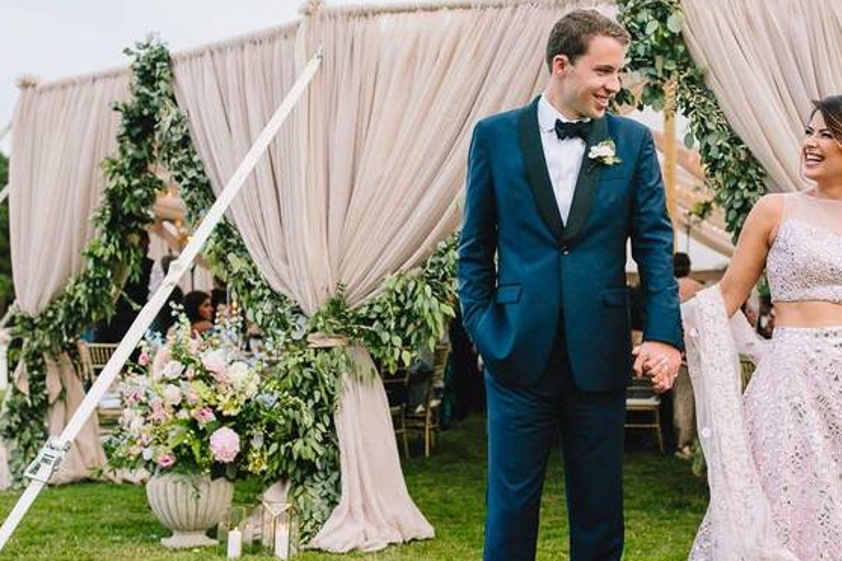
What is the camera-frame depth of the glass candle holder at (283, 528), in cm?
568.8
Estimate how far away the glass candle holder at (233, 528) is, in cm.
577.0
